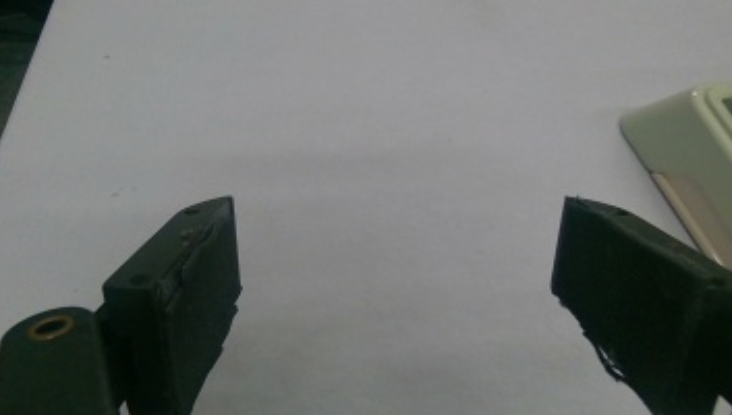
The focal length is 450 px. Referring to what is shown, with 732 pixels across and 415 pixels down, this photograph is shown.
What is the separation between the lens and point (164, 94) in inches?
6.70

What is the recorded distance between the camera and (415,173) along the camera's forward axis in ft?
0.53

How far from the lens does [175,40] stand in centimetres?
18.9

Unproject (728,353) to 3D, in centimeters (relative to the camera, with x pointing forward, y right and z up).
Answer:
(6.7, 5.3, -2.1)

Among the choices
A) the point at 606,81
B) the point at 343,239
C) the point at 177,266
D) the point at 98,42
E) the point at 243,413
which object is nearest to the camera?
the point at 177,266

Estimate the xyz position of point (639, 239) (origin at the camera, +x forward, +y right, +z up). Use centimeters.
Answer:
(7.7, 4.6, -0.5)

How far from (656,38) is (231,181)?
0.22 metres

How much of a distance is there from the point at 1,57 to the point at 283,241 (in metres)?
1.22

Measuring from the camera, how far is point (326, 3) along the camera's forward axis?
218 mm

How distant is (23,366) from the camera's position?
5.3cm

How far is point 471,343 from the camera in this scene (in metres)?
0.13

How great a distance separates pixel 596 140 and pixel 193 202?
155mm

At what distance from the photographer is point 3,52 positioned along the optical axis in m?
1.00

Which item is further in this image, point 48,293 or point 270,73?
point 270,73

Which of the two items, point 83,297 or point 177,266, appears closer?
point 177,266

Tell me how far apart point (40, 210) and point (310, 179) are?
86 mm

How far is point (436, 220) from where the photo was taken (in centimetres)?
15.1
